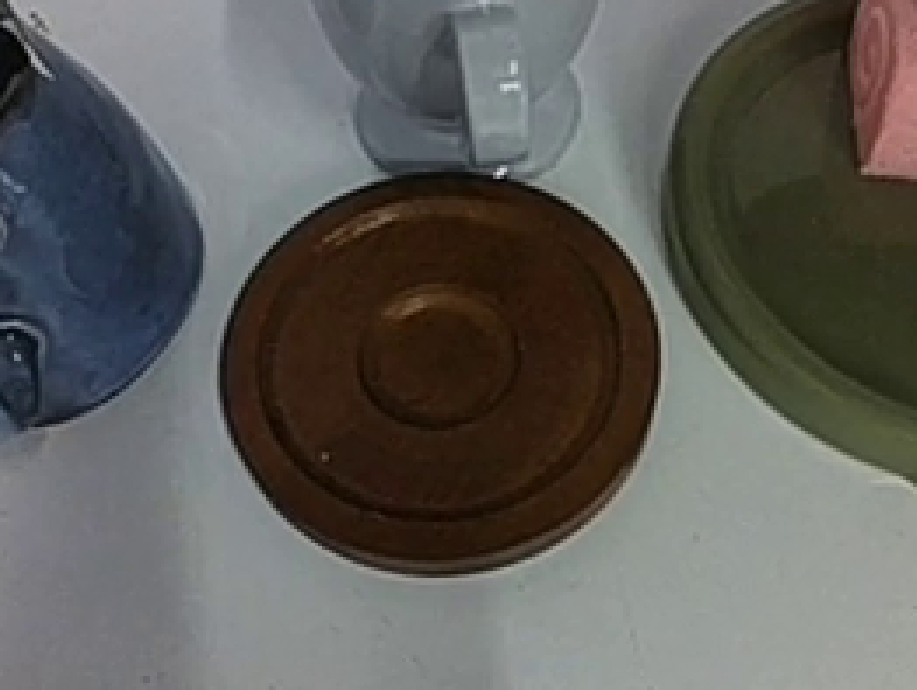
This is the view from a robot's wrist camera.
Left/right direction to push the brown saucer at <439, 369> to the dark-blue cup at <26, 236>: left.
The answer for where the brown saucer at <439, 369> is vertically in the image relative to the dark-blue cup at <26, 236> is down.
